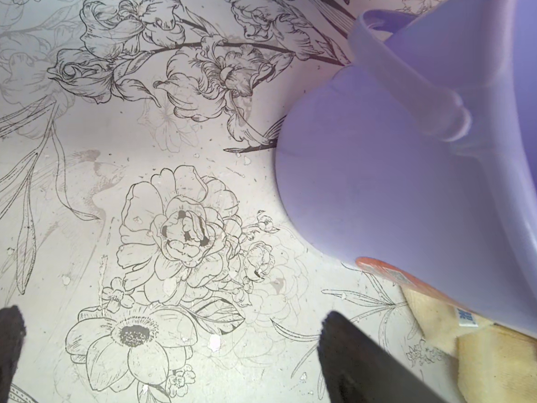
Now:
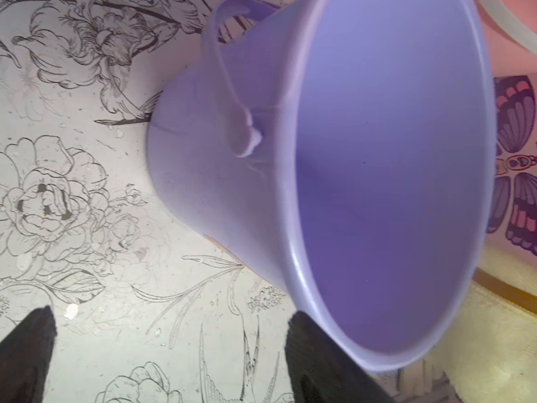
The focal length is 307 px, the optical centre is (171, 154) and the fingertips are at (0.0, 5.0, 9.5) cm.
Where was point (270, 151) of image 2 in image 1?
[486, 132]
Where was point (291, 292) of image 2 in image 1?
out of view
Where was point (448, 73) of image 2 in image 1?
out of view
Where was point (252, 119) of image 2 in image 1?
[462, 100]
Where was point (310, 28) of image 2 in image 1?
[511, 0]
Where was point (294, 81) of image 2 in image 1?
[505, 54]
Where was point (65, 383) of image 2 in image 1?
out of view
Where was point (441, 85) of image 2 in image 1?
out of view
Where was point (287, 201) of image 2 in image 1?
[521, 181]
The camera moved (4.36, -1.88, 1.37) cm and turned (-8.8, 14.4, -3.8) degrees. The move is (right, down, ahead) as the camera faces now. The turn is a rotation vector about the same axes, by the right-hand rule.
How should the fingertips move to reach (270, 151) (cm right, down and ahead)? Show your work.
In image 1: (486, 132)
Lens distortion: small
Corrected for the turn = (486, 132) rotated by (8.8, -14.4, 3.8) degrees = (363, 107)
Shift in x = 363 - 270 = 93 px
Pixels from centre = 363 - 171 = 192 px
Depth = (focal length × move right - pixels from centre × move ahead) / shift = (307 × 4.36 - 192 × 1.37) / 93 = (1338.52 - 263.04) / 93 = 1075.48 / 93 = 11.6 cm
Right of the camera = (x - centre x) × depth / focal length = (270 - 171) × 11.6 / 307 = 3.7 cm
Down from the camera = (y - centre y) × depth / focal length = (151 - 154) × 11.6 / 307 = -0.1 cm
From the fingertips = (right, down, depth) - fingertips = (3.7, -0.1, 11.6) - (0.0, 5.0, 9.5) = (3.7, -5.1, 2.1) cm
Between the fingers? no
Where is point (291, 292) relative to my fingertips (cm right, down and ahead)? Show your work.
In image 1: out of view, so can't triangulate
Depth by eye ≈ 12.8 cm
Right of the camera ≈ 5.1 cm
Down from the camera ≈ 5.4 cm
From the fingertips = (right, down, depth) - fingertips = (5.1, 5.4, 12.8) - (0.0, 5.0, 9.5) = (5.1, 0.4, 3.3) cm
Between the fingers? no
